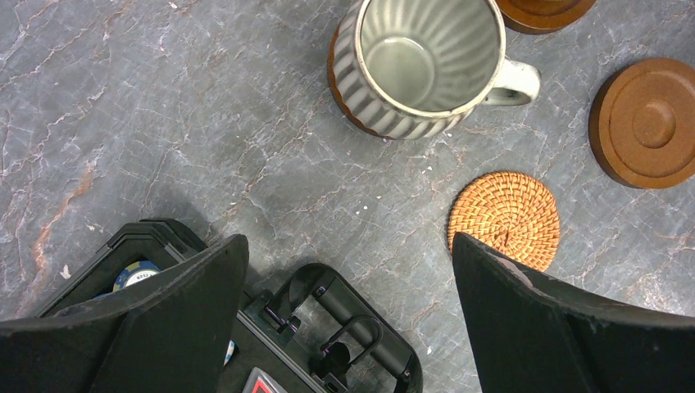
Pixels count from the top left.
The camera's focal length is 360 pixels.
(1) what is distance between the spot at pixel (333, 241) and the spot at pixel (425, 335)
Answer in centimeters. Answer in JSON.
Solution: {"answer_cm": 11.1}
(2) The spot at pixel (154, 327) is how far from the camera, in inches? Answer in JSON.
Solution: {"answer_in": 3.1}
